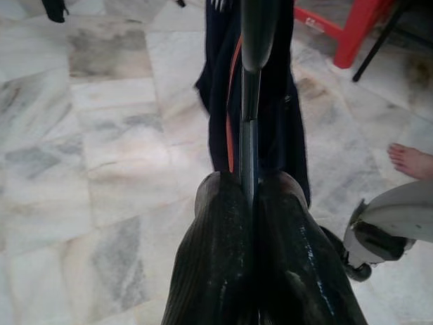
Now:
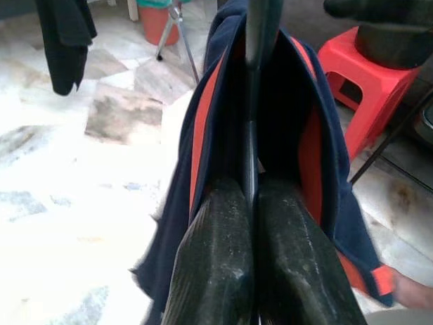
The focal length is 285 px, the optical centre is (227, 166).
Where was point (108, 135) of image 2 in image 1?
[94, 72]
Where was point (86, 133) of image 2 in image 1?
[71, 75]
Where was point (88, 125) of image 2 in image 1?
[71, 66]
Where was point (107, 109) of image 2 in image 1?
[84, 43]
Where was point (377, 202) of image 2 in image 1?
[392, 83]
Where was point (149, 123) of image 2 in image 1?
[133, 49]
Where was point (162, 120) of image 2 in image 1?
[146, 43]
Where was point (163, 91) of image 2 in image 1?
[139, 7]
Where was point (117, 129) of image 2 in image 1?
[101, 63]
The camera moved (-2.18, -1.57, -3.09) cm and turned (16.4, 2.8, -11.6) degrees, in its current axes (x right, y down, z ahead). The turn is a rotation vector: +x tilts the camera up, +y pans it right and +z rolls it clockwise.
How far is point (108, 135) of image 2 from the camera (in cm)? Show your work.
In image 1: (94, 72)
Lens distortion: small
Without the rotation = (94, 72) rotated by (-16.4, -2.8, 11.6) degrees = (99, 130)
Disparity in x = 99 - 108 = -9 px, too small to triangulate
Depth by eye ≈ 112.4 cm
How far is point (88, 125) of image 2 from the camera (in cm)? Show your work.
In image 1: (71, 66)
Lens distortion: small
Without the rotation = (71, 66) rotated by (-16.4, -2.8, 11.6) degrees = (79, 121)
Disparity in x = 79 - 88 = -9 px, too small to triangulate
Depth by eye ≈ 114.5 cm
